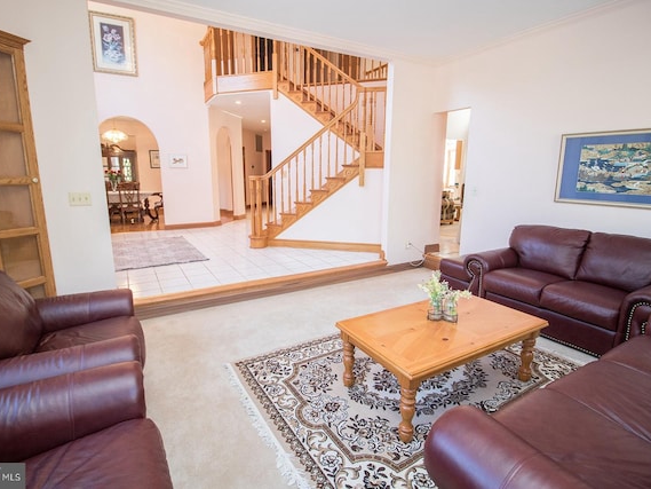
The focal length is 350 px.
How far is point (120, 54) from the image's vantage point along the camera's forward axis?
6.85 m

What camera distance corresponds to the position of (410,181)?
503 cm

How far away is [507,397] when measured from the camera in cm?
224

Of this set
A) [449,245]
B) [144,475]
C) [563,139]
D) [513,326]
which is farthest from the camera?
[449,245]

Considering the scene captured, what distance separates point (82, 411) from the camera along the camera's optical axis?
123 centimetres

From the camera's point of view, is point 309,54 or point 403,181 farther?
point 309,54

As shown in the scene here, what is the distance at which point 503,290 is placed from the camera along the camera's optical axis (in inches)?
130

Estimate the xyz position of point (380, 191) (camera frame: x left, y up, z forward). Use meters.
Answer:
(-0.89, 0.86, 5.77)

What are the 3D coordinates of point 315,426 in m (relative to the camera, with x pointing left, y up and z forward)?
(0.06, -1.01, 1.95)

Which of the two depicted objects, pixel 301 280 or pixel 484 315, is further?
pixel 301 280

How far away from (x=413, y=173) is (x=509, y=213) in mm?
1370

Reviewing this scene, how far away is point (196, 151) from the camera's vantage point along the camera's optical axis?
785cm

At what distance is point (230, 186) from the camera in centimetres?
1006

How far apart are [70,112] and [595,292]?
14.8 ft

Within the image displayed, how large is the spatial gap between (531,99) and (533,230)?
149 cm

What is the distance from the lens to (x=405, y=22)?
142 inches

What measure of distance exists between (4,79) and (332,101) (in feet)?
19.0

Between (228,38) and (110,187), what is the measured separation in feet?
15.3

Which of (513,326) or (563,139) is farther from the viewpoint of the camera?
(563,139)

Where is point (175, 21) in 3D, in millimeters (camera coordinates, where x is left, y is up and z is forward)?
(3092, 4595, 7114)

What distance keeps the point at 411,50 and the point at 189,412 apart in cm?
458

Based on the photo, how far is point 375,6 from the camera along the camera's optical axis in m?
3.24

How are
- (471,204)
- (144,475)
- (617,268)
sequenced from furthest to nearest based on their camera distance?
1. (471,204)
2. (617,268)
3. (144,475)
